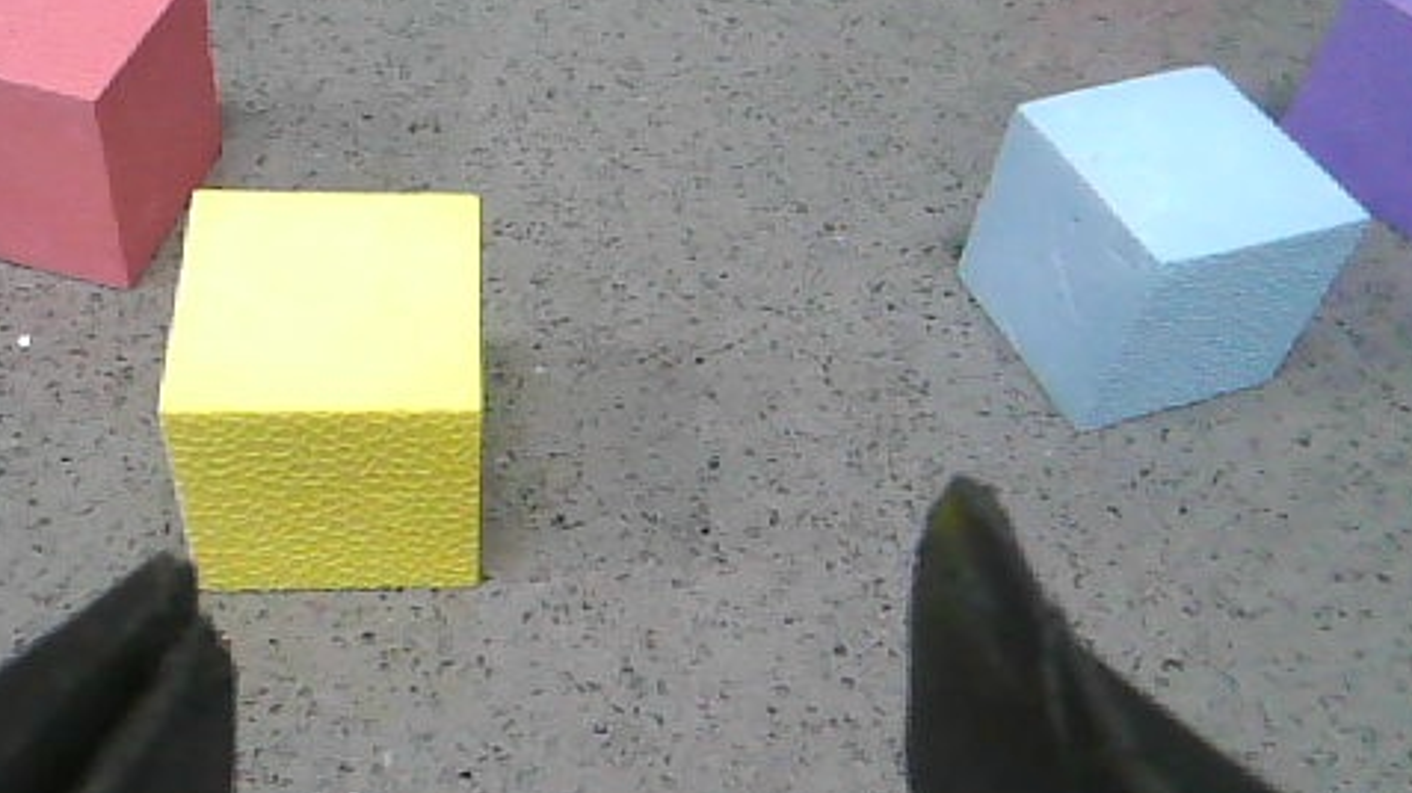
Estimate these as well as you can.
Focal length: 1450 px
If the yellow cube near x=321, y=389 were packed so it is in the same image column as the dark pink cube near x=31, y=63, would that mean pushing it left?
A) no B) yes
B

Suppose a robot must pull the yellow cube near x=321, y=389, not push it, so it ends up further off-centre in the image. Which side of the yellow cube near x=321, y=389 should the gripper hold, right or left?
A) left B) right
A

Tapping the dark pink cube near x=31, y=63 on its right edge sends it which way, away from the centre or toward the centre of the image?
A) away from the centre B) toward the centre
A

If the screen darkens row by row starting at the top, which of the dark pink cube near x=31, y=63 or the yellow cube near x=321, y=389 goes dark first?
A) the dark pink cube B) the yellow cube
A

